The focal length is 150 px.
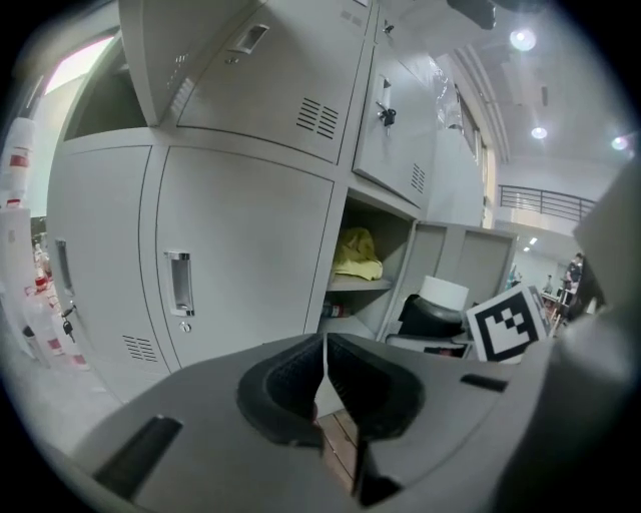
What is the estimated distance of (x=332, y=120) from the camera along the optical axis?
0.208 m

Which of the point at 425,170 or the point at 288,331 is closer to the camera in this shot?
the point at 288,331

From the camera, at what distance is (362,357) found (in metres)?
0.070

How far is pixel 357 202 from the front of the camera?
1.471 ft

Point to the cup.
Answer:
(441, 295)

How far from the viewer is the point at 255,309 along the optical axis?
0.787ft

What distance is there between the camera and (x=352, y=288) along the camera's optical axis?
1.309 feet

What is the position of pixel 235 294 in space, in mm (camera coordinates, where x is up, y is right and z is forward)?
(-58, -139, 218)

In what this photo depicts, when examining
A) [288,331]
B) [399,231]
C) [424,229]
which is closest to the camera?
[288,331]

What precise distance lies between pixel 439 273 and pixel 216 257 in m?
0.448

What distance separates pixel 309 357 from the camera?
84 mm

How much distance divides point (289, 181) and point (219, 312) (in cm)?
23.7

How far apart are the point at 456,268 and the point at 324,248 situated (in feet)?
0.980

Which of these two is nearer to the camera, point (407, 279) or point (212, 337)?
point (212, 337)

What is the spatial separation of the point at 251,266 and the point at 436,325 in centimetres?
26.9

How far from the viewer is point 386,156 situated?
261 millimetres

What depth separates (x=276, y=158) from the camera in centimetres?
19.4

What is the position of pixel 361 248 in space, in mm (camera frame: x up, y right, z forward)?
(34, 148, 573)
